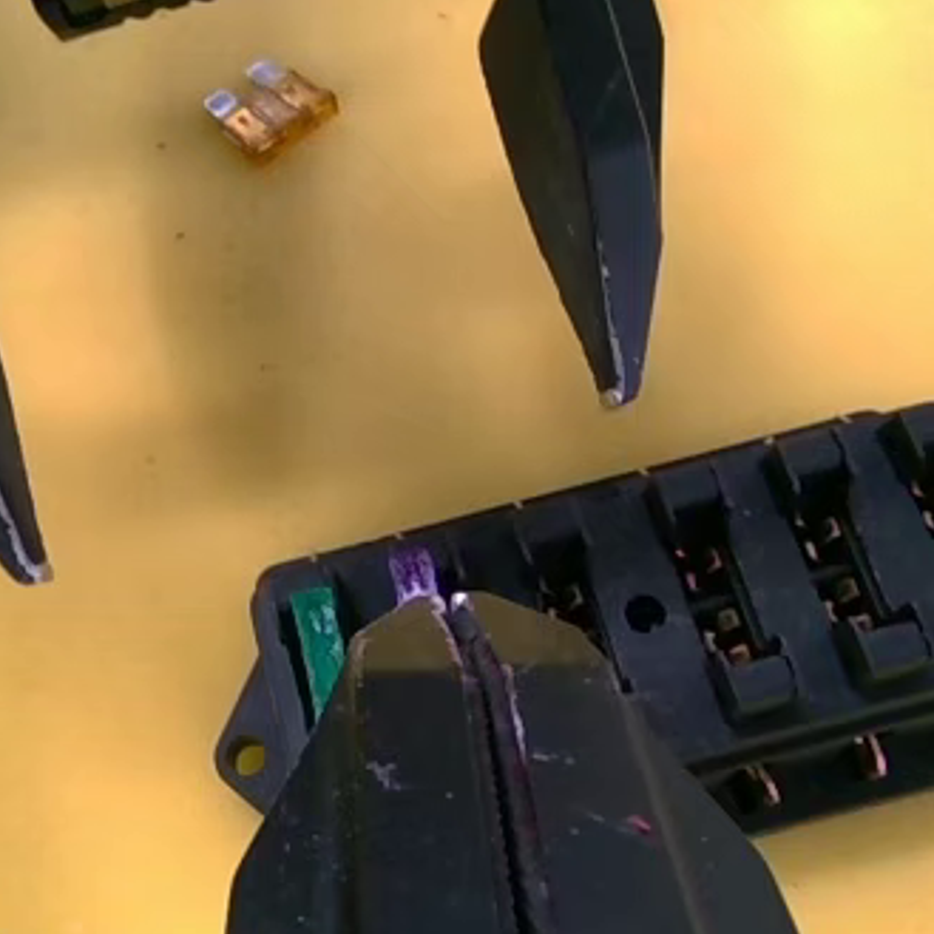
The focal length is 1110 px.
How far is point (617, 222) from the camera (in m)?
0.12
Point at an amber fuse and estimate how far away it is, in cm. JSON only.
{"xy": [273, 117], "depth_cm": 18.3}
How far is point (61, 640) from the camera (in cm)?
16.1
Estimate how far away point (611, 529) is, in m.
0.13
